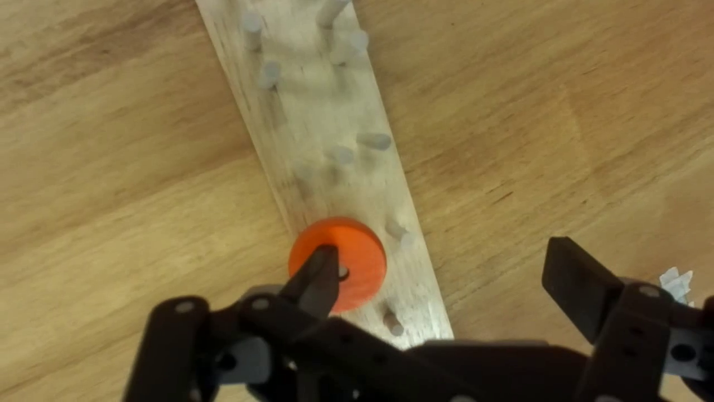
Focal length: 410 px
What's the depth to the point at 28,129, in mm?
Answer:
147 millimetres
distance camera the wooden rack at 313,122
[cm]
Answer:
16.2 centimetres
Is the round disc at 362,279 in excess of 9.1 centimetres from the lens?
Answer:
Yes
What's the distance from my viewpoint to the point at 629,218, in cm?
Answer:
22.1 centimetres
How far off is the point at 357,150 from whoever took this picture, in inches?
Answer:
6.7 inches
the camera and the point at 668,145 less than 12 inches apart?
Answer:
Yes
